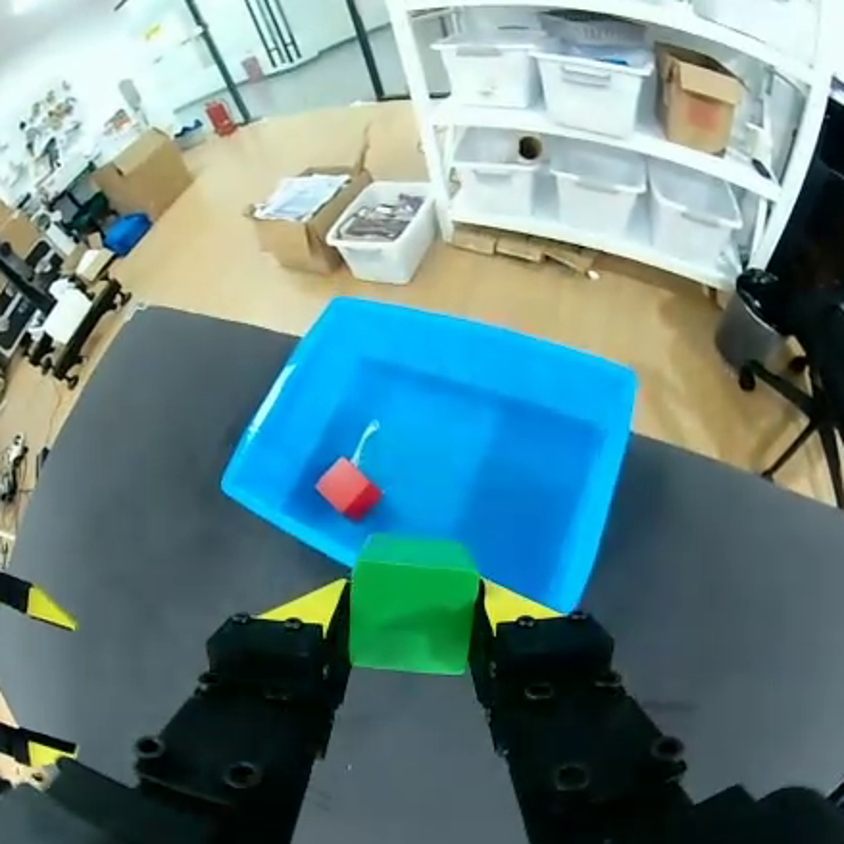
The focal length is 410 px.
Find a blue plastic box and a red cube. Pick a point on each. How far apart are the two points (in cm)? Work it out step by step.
Blue plastic box: pixel (470, 431), depth ≈ 30.0 cm
Red cube: pixel (348, 489), depth ≈ 26.6 cm
Difference across the image ≈ 9.2 cm
Depth difference = 30.0 − 26.6 = 3.4 cm
Straight-line distance = √(difference across the image² + depth difference²) = √(9.2² + 3.4²) = 9.8 cm
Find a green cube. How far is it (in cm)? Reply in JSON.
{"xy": [414, 591], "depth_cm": 10.2}
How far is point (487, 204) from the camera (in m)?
1.217
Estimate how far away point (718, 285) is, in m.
1.003
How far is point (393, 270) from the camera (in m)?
1.307
